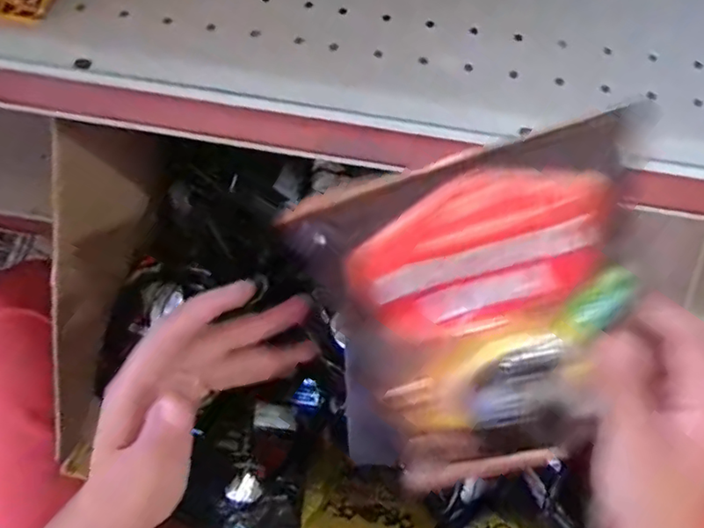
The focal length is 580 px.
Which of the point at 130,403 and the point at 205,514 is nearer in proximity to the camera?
the point at 130,403

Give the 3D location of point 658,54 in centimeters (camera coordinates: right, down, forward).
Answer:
(17.2, -11.7, 31.0)

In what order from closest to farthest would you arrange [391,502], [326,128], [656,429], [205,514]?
[656,429]
[326,128]
[205,514]
[391,502]

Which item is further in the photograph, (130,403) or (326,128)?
(326,128)

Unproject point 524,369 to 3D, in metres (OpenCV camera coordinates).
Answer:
(0.079, 0.048, 0.258)

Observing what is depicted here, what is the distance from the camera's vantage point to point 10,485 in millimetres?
489

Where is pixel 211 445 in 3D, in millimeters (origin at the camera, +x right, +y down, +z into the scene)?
(-101, 133, 431)

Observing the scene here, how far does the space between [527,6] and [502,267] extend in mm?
179

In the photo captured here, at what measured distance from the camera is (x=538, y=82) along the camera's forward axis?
308mm

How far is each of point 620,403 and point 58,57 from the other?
34.4 cm

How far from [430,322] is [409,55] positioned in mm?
158

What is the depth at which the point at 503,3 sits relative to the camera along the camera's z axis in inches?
12.79

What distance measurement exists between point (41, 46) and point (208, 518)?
12.27 inches

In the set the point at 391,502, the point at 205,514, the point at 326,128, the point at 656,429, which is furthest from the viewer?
the point at 391,502

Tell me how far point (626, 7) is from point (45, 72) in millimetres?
328

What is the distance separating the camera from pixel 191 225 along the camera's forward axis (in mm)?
456

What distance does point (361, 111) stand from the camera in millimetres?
310

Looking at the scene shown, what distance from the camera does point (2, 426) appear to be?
19.51 inches

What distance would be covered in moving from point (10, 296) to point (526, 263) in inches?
17.59

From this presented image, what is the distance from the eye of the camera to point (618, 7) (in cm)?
32.4

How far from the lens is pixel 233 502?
419 millimetres

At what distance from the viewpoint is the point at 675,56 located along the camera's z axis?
30.9cm
